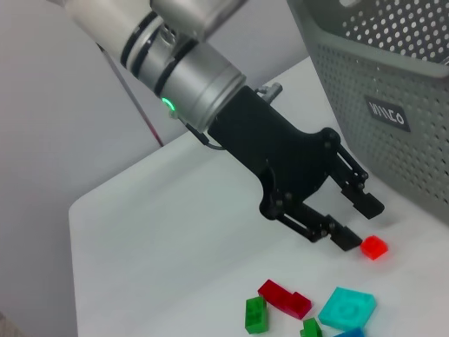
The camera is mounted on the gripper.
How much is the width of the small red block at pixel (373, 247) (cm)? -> roughly 1.9 centimeters
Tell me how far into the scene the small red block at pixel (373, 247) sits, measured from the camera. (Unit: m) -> roughly 0.439 meters
